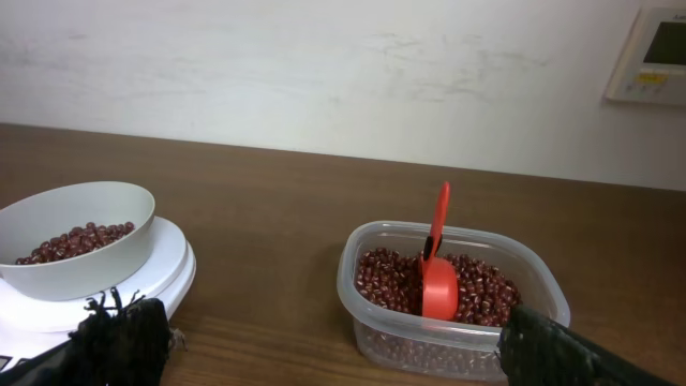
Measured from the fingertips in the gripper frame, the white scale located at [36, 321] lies 218 mm left, 116 mm down and 113 mm forward.
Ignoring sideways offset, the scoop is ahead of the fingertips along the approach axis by 135 mm.
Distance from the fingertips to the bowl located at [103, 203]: 327 mm.
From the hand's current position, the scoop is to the right.
